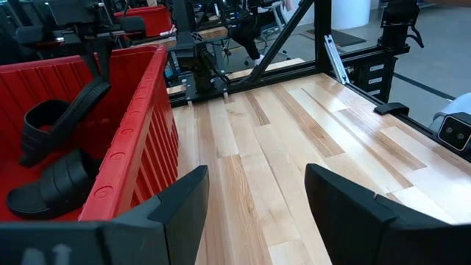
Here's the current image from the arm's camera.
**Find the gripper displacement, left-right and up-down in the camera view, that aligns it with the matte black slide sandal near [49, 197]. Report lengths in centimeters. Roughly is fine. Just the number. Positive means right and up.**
-31, -17

